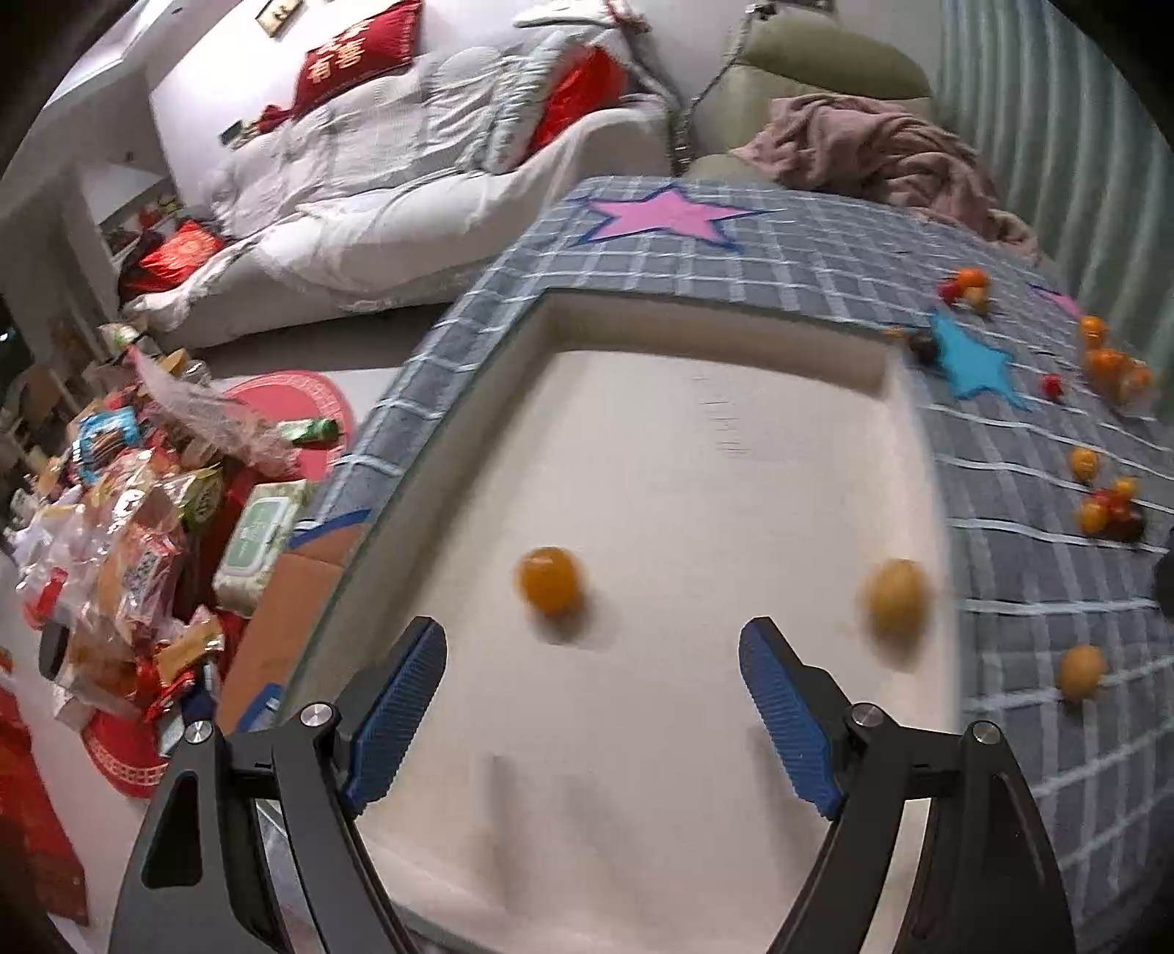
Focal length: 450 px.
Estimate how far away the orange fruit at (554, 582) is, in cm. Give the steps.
Actual span: about 2.1 cm
Edge pixels: (522, 594), (581, 574)
Apparent span = sqrt((581 - 522)^2 + (594 - 574)^2) = 62 px
Depth = focal length * actual span / apparent span = 450 * 2.1 / 62 = 15.2 cm
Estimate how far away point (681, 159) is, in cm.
81.4
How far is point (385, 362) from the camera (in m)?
1.235
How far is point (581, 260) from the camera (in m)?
0.345
